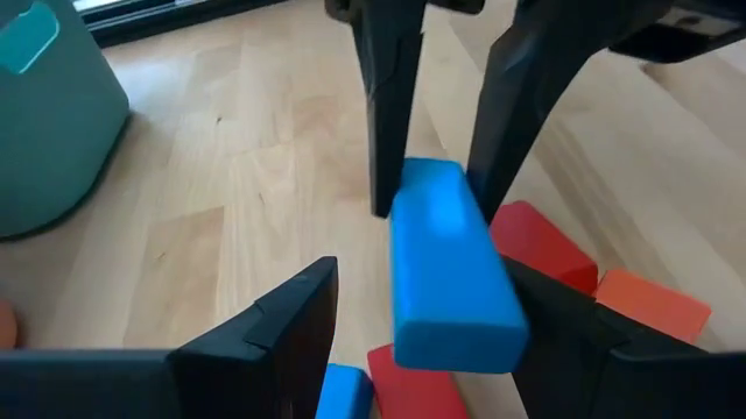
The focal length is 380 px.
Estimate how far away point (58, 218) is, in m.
0.250
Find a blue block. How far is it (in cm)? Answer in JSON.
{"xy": [459, 320], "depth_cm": 6.8}
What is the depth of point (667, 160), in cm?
19.7
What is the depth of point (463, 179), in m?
0.117
